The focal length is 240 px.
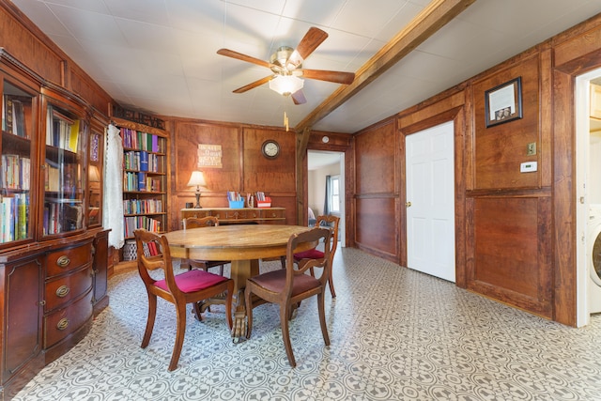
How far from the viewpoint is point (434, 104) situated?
312 cm

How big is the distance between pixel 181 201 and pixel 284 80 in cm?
299

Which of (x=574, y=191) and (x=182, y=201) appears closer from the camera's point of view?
(x=574, y=191)

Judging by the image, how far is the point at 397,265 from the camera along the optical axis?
3.76 metres

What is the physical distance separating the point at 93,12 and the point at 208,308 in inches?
99.3

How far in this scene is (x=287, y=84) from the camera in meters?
2.10

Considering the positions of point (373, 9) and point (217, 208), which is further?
point (217, 208)

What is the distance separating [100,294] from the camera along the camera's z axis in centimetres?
220

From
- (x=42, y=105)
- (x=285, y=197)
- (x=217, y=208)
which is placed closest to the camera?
(x=42, y=105)

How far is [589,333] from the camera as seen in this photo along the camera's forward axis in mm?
1801

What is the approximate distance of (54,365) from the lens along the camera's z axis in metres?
1.51

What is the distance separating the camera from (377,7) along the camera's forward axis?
169 cm

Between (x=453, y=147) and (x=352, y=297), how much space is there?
2.17m

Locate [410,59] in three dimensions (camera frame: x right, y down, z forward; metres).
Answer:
(1.07, -1.36, 2.29)

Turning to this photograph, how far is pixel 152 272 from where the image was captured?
135 inches

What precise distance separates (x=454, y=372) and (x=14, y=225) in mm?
2776

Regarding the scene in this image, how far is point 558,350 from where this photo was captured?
1.61 meters

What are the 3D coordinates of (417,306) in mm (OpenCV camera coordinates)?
(1131, 1027, 2289)

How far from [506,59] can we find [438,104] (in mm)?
813

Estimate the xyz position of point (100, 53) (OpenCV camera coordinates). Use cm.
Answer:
(-189, -139, 223)

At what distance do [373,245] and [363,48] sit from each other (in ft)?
10.8

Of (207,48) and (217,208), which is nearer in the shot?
(207,48)

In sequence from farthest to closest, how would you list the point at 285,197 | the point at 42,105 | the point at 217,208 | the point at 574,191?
the point at 285,197 > the point at 217,208 > the point at 574,191 > the point at 42,105
